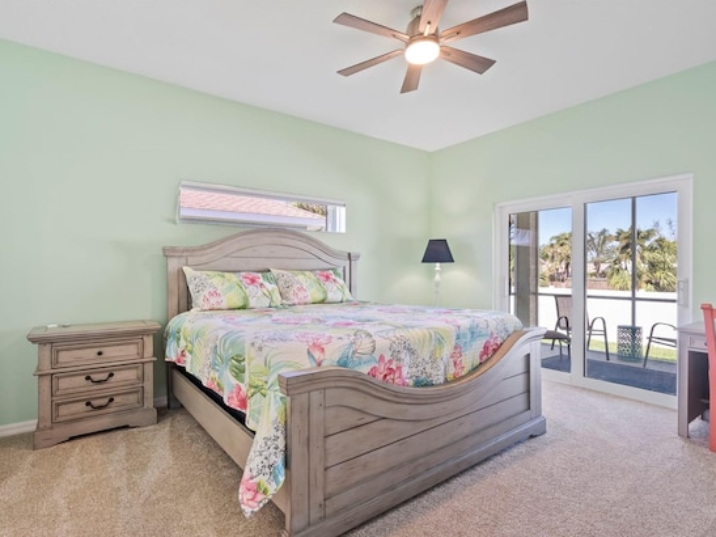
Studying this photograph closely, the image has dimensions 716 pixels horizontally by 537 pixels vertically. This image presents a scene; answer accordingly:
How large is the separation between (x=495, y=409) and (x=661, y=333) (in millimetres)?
2007

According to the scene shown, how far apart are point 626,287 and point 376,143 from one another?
9.70 feet

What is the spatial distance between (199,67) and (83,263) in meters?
1.74

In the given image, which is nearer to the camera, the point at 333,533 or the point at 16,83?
the point at 333,533

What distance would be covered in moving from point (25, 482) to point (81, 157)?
216 centimetres

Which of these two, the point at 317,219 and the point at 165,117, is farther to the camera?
the point at 317,219

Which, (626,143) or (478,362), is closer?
(478,362)

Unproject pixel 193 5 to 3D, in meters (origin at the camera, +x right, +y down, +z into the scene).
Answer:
(-1.00, -1.58, 2.33)

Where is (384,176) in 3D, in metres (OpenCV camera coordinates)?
(0.31, -1.11, 4.72)

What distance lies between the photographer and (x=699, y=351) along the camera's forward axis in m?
2.57

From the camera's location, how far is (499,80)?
3248mm

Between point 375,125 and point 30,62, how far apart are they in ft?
9.60

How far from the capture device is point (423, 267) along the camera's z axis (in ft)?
16.7

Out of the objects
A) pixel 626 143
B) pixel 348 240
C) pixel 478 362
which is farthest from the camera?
pixel 348 240

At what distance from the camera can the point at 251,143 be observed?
3681 mm

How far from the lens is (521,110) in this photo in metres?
3.85

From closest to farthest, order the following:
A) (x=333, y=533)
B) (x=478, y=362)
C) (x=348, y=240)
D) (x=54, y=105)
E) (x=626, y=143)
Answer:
1. (x=333, y=533)
2. (x=478, y=362)
3. (x=54, y=105)
4. (x=626, y=143)
5. (x=348, y=240)

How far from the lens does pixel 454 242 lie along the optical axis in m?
4.87

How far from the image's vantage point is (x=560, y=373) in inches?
155

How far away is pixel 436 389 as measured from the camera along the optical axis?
197 cm

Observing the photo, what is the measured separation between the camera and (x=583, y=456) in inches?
91.5

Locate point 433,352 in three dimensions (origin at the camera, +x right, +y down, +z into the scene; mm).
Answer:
(399, 447, 2057)

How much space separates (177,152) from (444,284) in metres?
3.36
